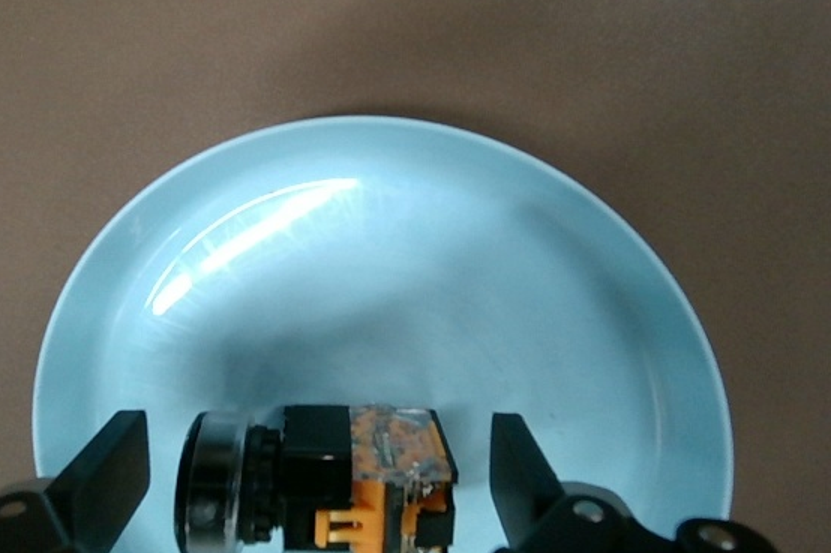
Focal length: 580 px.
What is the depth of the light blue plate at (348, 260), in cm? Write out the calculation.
Physical size ~ 17.2 cm
Edges: (44, 347), (708, 347)
Apparent size = 708 - 44 = 664 px
Distance = focal length * physical size / apparent size = 580 * 17.2 / 664 = 15.0 cm
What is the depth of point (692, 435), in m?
0.148
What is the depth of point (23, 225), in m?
0.175
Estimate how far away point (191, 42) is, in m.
0.162
